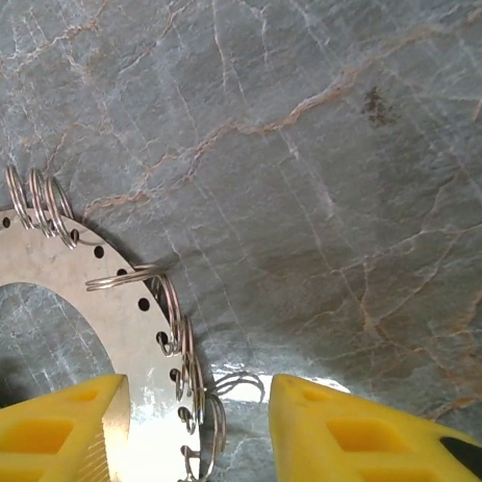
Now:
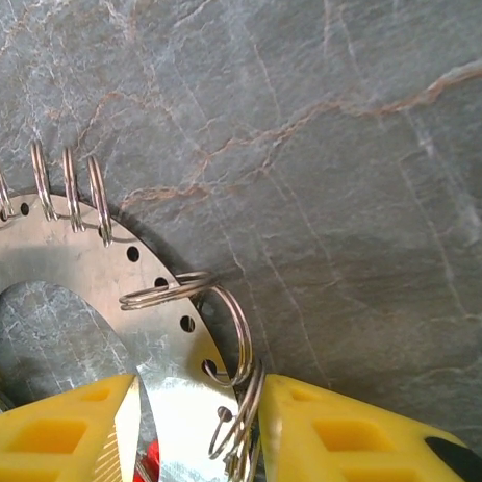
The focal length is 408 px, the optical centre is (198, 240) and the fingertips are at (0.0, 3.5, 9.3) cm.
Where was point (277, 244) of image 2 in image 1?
[202, 232]
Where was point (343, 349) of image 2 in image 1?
[254, 308]
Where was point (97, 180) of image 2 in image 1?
[61, 194]
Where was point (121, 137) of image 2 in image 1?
[82, 158]
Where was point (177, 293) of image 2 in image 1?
[131, 277]
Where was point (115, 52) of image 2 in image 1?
[75, 93]
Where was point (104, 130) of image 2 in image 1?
[68, 154]
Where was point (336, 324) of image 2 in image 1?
[248, 289]
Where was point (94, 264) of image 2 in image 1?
[67, 264]
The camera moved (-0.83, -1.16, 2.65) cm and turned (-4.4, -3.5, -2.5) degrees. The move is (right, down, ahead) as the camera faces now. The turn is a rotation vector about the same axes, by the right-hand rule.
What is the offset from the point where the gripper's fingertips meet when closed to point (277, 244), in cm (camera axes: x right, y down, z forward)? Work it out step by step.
Match in image 1: (202, 232)
Lens distortion: small
With the camera's turn undone = (202, 232) rotated by (4.4, 3.5, 2.5) degrees = (228, 201)
Parallax in x = 228 - 277 = -49 px
Pixels from centre = 228 - 198 = 30 px
Depth = (focal length * move right - pixels from centre * move ahead) / parallax = (408 * (-0.83) - 30 * 2.65) / (-49) = (-338.64 - 79.5) / (-49) = -418.14 / (-49) = 8.5 cm
Right of the camera = (x - centre x) * depth / focal length = (277 - 198) * 8.5 / 408 = 1.6 cm
Down from the camera = (y - centre y) * depth / focal length = (244 - 240) * 8.5 / 408 = 0.1 cm
From the fingertips = (right, down, depth) - fingertips = (1.6, 0.1, 8.5) - (0.0, 3.5, 9.3) = (1.6, -3.4, -0.8) cm
Between the fingers? no
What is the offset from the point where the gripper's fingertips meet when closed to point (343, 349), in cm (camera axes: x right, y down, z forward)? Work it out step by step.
Match in image 1: (254, 308)
Lens distortion: small
With the camera's turn undone = (254, 308) rotated by (4.4, 3.5, 2.5) degrees = (277, 280)
Parallax in y = 280 - 349 = -69 px
Pixels from centre = 280 - 240 = 40 px
Depth = (focal length * move down - pixels from centre * move ahead) / parallax = (408 * (-1.16) - 40 * 2.65) / (-69) = (-473.28 - 106) / (-69) = -579.28 / (-69) = 8.4 cm
Right of the camera = (x - centre x) * depth / focal length = (343 - 198) * 8.4 / 408 = 3.0 cm
Down from the camera = (y - centre y) * depth / focal length = (349 - 240) * 8.4 / 408 = 2.2 cm
From the fingertips = (right, down, depth) - fingertips = (3.0, 2.2, 8.4) - (0.0, 3.5, 9.3) = (3.0, -1.3, -0.9) cm
Between the fingers? maybe
